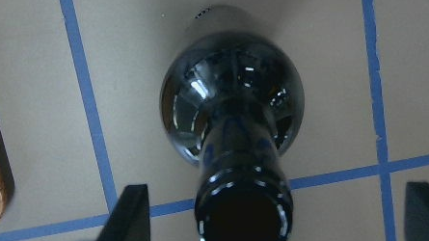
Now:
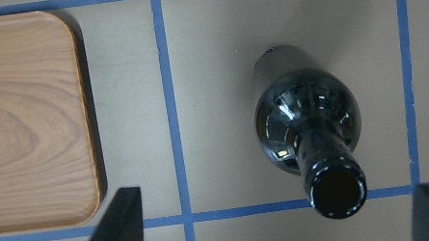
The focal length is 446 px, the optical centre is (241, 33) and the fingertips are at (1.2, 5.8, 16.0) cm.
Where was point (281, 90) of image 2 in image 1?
[196, 59]
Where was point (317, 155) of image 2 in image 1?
[223, 158]
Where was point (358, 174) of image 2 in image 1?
[276, 193]
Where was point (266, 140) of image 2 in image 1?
[174, 131]
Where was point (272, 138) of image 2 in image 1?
[180, 128]
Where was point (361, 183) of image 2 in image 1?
[281, 208]
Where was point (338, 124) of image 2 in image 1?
[268, 107]
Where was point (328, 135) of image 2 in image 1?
[249, 123]
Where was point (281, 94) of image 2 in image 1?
[195, 66]
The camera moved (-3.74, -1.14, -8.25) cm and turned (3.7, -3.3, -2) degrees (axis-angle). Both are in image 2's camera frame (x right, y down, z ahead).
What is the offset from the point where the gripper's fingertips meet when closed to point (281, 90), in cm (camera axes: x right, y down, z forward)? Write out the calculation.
Same point in image 1: (196, 59)
Lens distortion: small
Without the rotation = (196, 59) rotated by (-3.7, 3.3, 2) degrees = (220, 87)
Parallax in x = 220 - 281 = -61 px
Pixels from centre = 220 - 241 = -21 px
Depth = (focal length × move right - pixels from centre × move ahead) / parallax = (446 × (-3.74) - (-21) × (-8.25)) / (-61) = (-1668.04 - 173.25) / (-61) = -1841.29 / (-61) = 30.2 cm
Right of the camera = (x - centre x) × depth / focal length = (281 - 241) × 30.2 / 446 = 2.7 cm
Down from the camera = (y - centre y) × depth / focal length = (90 - 33) × 30.2 / 446 = 3.9 cm
From the fingertips = (right, down, depth) - fingertips = (2.7, 3.9, 30.2) - (1.2, 5.8, 16.0) = (1.5, -1.9, 14.2) cm
Between the fingers? no
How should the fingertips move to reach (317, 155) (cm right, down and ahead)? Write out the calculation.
Same point in image 1: (223, 158)
Lens distortion: small
Without the rotation = (223, 158) rotated by (-3.7, 3.3, 2) degrees = (244, 189)
Parallax in x = 244 - 317 = -73 px
Pixels from centre = 244 - 241 = 3 px
Depth = (focal length × move right - pixels from centre × move ahead) / parallax = (446 × (-3.74) - 3 × (-8.25)) / (-73) = (-1668.04 - (-24.75)) / (-73) = -1643.29 / (-73) = 22.5 cm
Right of the camera = (x - centre x) × depth / focal length = (317 - 241) × 22.5 / 446 = 3.8 cm
Down from the camera = (y - centre y) × depth / focal length = (155 - 33) × 22.5 / 446 = 6.2 cm
From the fingertips = (right, down, depth) - fingertips = (3.8, 6.2, 22.5) - (1.2, 5.8, 16.0) = (2.6, 0.4, 6.5) cm
Between the fingers? no
